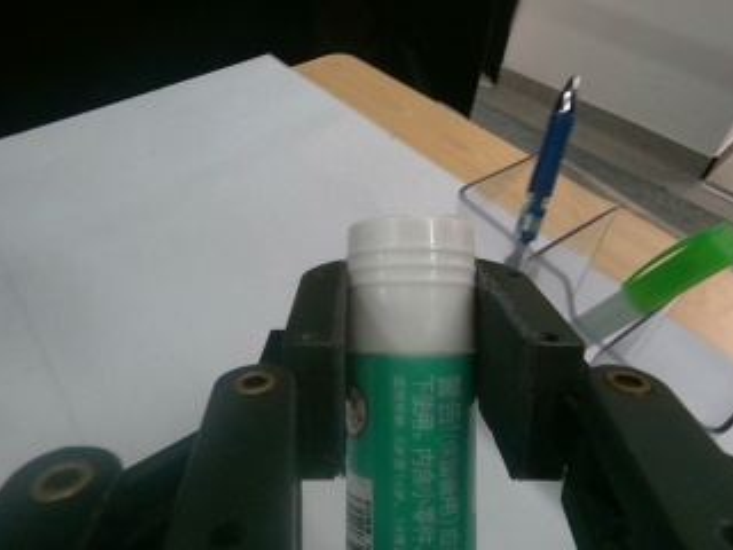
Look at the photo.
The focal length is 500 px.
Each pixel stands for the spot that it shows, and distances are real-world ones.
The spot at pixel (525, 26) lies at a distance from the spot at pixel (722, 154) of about seventy-two centimetres.
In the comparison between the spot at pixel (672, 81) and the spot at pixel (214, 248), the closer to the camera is the spot at pixel (214, 248).
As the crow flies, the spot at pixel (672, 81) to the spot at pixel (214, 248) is one hundred fifty-two centimetres.
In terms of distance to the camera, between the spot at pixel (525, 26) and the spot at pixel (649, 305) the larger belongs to the spot at pixel (525, 26).
